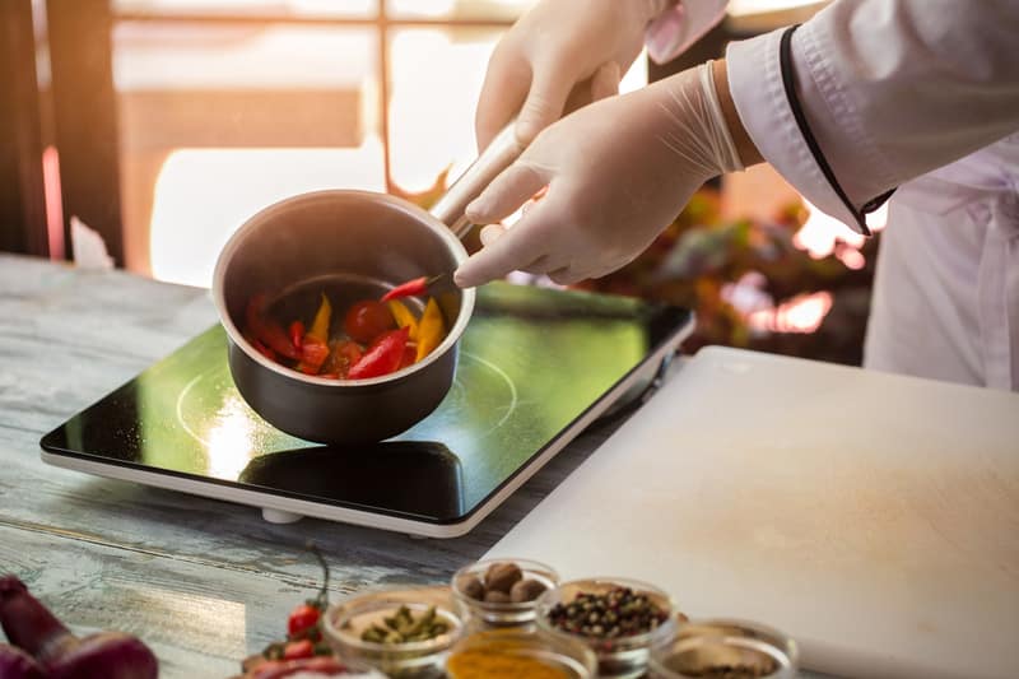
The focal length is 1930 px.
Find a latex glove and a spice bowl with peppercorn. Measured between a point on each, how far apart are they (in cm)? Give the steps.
Latex glove: pixel (603, 182), depth ≈ 121.1 cm
Spice bowl with peppercorn: pixel (725, 652), depth ≈ 94.6 cm
Gap in the image plane ≈ 25.7 cm
Depth gap = 121.1 - 94.6 = 26.5 cm
Total distance = √(gap in the image plane² + depth gap²) = √(25.7² + 26.5²) = 36.9 cm
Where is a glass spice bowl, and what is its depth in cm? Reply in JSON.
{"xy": [501, 608], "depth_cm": 96.5}
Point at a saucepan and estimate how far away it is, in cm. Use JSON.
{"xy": [350, 273], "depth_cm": 126.5}
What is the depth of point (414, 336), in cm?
122.4
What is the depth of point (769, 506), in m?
1.194
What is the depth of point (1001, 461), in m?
1.266
